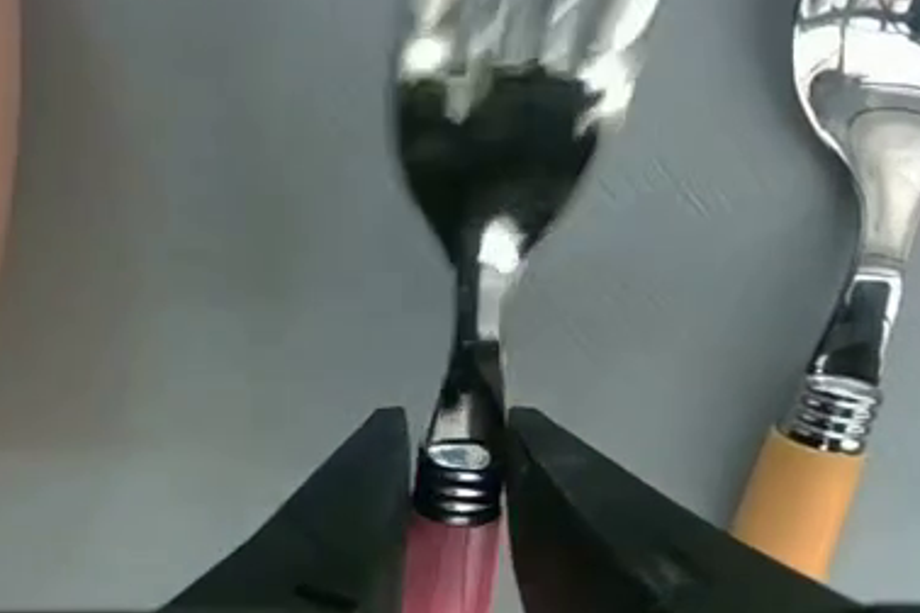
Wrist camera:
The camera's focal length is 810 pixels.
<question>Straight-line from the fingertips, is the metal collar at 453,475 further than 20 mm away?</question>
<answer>No</answer>
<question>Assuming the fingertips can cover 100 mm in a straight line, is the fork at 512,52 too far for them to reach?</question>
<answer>No</answer>
